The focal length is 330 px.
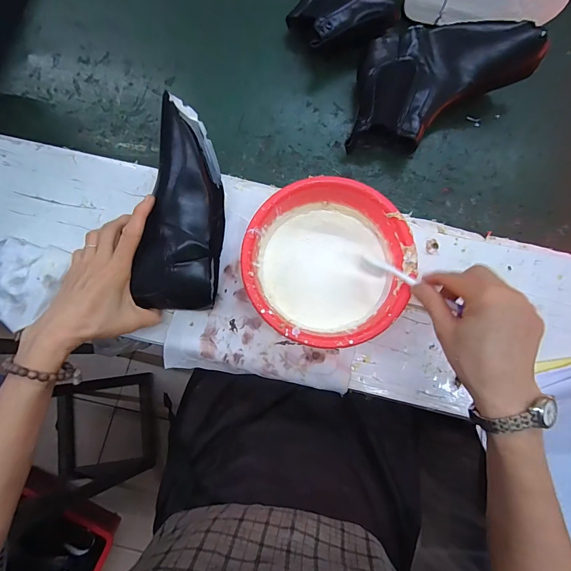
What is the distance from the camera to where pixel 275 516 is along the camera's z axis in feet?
0.939

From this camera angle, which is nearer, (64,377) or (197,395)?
(64,377)

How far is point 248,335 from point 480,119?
0.487 m

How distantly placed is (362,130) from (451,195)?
0.165 m

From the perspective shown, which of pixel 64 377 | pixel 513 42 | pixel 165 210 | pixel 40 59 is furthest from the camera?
pixel 40 59

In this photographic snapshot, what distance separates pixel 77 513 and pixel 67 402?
346 mm

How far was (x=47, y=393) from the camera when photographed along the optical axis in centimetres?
32.5

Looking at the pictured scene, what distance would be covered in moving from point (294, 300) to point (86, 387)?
3.379 feet

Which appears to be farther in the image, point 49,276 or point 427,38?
point 427,38

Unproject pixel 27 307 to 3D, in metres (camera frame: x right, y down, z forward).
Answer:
(-0.313, 0.027, 0.403)

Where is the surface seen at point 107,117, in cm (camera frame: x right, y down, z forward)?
(-28.1, -26.6, 52.5)

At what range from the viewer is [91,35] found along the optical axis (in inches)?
22.28

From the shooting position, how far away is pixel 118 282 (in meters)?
0.360

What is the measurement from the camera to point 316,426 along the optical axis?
47.2cm

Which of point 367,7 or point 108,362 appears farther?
point 108,362

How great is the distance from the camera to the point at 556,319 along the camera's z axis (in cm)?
43.5

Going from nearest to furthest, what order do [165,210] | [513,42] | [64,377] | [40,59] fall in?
1. [64,377]
2. [165,210]
3. [513,42]
4. [40,59]

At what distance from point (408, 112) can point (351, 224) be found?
193 mm

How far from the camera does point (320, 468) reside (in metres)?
0.386

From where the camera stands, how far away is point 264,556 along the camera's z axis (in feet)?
0.804

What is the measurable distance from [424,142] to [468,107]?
0.089m

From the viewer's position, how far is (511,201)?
1.638 feet

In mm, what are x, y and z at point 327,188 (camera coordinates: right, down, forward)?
(50, -113, 388)
